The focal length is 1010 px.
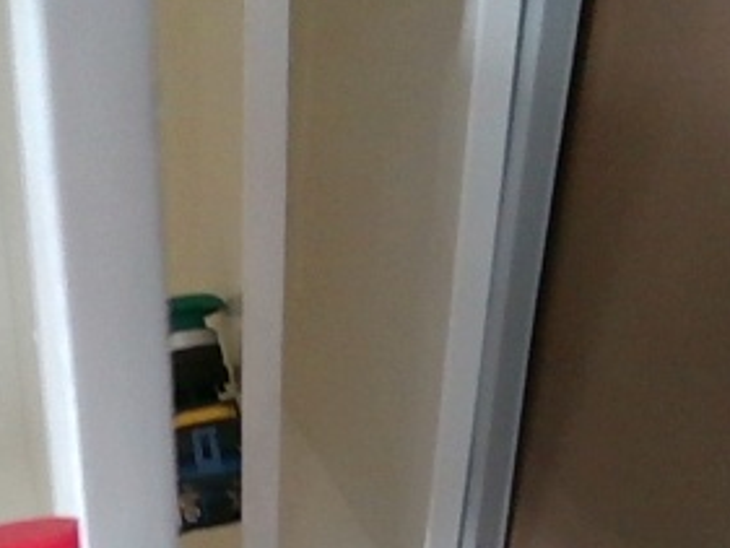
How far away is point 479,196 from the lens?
1.004ft

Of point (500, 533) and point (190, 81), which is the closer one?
point (190, 81)

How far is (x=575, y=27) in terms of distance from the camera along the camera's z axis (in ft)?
0.956

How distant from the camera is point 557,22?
28.7 cm

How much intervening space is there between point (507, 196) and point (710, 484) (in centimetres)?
9.8

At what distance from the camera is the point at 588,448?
11.95 inches

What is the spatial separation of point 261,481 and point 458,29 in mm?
146

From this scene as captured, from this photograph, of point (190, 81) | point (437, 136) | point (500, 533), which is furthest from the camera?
point (500, 533)

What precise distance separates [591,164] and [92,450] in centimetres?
20.7

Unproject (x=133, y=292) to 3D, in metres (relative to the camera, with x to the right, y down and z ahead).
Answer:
(-0.027, 0.002, 0.114)

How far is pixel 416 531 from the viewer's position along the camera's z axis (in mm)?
357

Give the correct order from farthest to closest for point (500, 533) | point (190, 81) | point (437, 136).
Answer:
1. point (500, 533)
2. point (437, 136)
3. point (190, 81)

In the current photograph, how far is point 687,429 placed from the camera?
263 millimetres

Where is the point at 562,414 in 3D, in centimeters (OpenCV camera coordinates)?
(5.9, 4.3, 31.6)

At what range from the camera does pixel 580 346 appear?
1.000ft

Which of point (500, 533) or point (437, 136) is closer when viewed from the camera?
point (437, 136)

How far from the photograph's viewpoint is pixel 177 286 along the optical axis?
0.344 m

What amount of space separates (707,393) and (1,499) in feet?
1.144

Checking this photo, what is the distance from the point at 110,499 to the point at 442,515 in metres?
0.240

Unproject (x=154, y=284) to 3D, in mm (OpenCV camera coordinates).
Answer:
(-25, 1, 116)

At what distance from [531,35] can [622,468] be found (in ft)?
0.399

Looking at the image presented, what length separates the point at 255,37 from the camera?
0.852ft
